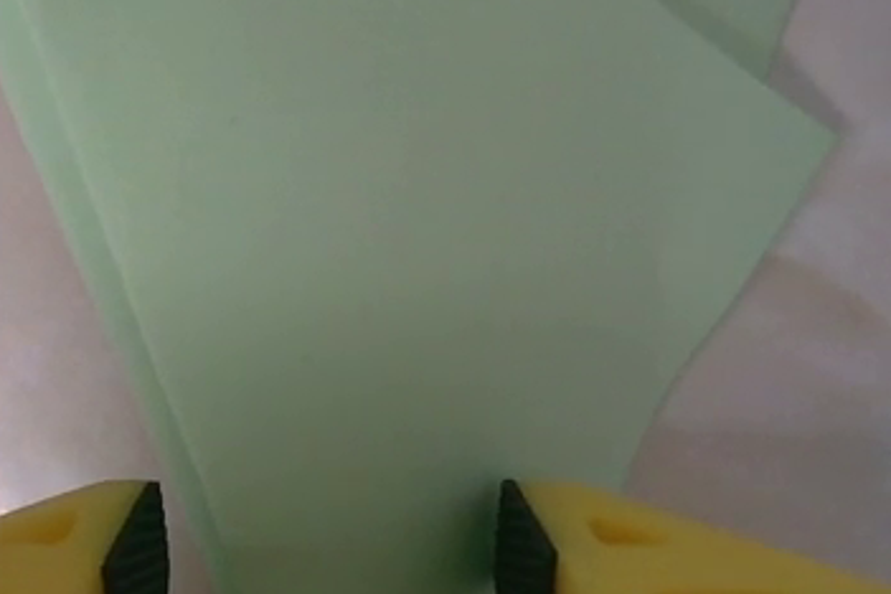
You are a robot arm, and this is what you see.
the green paper @ <415, 194> offset left or right - right by 1cm
the green paper @ <415, 194> z-depth - 11cm
the green paper @ <415, 194> up/down from approach axis (gripper frame) - up by 2cm
